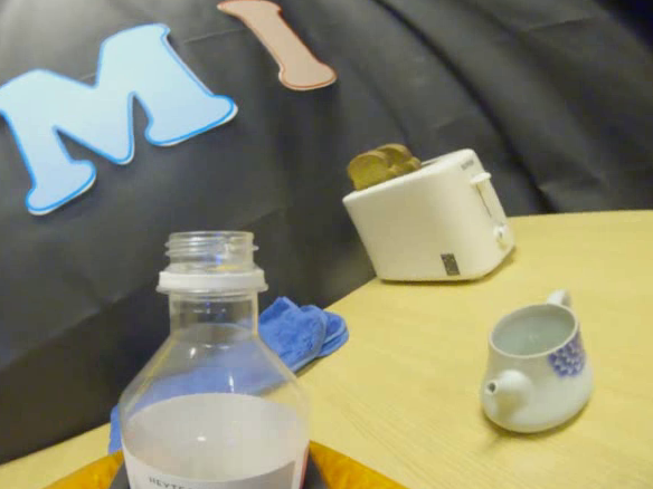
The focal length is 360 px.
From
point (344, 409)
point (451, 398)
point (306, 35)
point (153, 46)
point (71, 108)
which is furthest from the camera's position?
point (306, 35)

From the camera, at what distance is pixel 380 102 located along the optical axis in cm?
71.2

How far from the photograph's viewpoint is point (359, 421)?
283mm

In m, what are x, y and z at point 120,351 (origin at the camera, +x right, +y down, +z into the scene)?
(-0.304, 0.181, 0.446)

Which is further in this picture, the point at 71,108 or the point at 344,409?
the point at 71,108

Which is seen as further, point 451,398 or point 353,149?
point 353,149

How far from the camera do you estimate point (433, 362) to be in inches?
13.16

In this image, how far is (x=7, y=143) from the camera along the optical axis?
15.18 inches

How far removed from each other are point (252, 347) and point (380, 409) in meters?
0.240

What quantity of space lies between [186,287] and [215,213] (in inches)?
18.09

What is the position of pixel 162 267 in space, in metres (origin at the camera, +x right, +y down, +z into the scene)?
(-0.242, 0.036, 0.489)

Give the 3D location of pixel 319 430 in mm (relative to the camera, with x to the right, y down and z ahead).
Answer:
(5, 190, 289)

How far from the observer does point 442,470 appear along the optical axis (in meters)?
0.188

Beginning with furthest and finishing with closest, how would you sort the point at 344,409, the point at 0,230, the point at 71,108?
1. the point at 71,108
2. the point at 0,230
3. the point at 344,409

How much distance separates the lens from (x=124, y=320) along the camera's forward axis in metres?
0.455

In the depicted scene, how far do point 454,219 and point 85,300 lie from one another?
0.527 meters

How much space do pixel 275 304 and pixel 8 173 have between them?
1.654ft

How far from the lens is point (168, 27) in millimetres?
526

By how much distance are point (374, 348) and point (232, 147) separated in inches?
15.95

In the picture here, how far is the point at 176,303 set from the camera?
0.099 m

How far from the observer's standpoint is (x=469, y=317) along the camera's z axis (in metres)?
0.391

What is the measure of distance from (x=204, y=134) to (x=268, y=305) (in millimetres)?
335

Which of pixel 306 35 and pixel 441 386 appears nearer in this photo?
pixel 441 386
